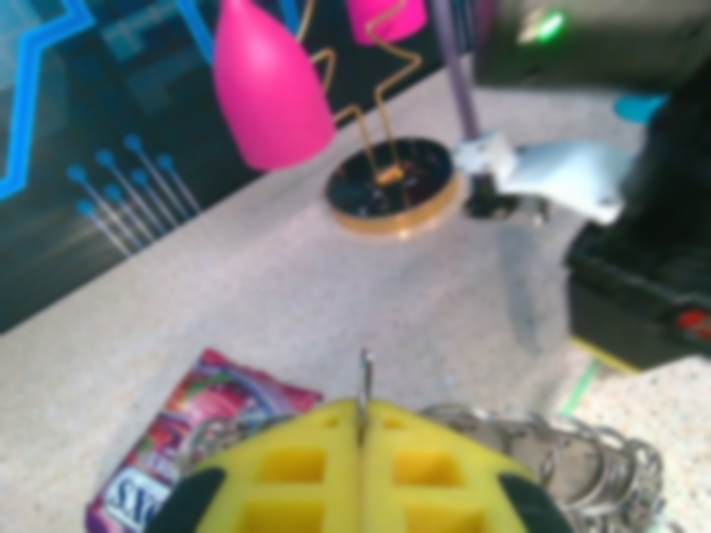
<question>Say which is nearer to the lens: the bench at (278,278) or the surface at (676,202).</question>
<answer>The surface at (676,202)</answer>
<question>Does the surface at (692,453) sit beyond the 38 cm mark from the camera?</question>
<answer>No</answer>
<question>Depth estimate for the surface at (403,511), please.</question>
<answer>~5.7 cm</answer>
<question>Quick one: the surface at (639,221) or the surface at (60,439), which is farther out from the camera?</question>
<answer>The surface at (60,439)</answer>
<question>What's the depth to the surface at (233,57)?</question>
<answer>~29.2 cm</answer>
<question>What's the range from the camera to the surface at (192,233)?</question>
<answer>~57.9 cm</answer>
